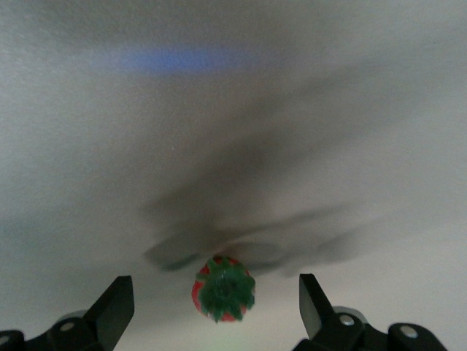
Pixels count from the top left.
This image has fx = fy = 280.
Input: Determine the left-right offset of the strawberry from the fingertips.
Output: Right by 4 millimeters.
Input: Please report the distance between the lens and the strawberry.
[A] 36 millimeters
[B] 143 millimeters
[C] 71 millimeters
[D] 288 millimeters
Output: B
